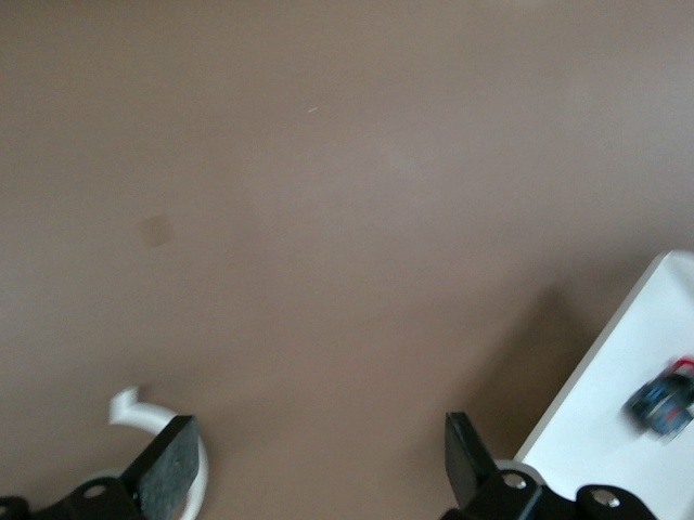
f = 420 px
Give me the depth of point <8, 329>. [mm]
412
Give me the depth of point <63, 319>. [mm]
422
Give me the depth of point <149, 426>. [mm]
431
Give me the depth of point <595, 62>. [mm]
564
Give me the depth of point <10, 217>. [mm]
412
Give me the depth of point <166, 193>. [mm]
445
